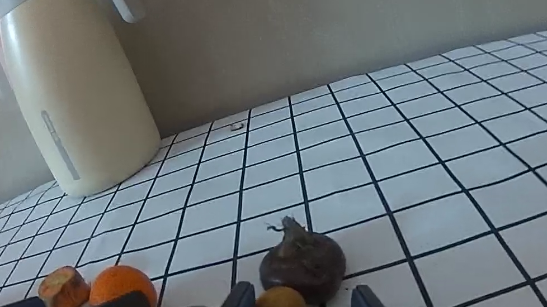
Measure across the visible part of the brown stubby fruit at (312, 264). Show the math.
Actual size ≈ 3.7 cm
Edge pixels: (269, 250), (343, 275)
Size in the image = √((343 - 269)² + (275 - 250)²) = 78 px
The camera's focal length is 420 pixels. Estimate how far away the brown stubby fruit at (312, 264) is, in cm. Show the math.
Distance = focal length · actual size / size in the image = 420 · 3.7 / 78 = 19.9 cm
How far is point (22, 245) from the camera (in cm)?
34.6
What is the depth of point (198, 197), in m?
0.32
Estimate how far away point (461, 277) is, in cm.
17.6
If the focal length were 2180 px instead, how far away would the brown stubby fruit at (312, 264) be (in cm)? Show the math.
Distance = focal length · actual size / size in the image = 2180 · 3.7 / 78 = 103.4 cm
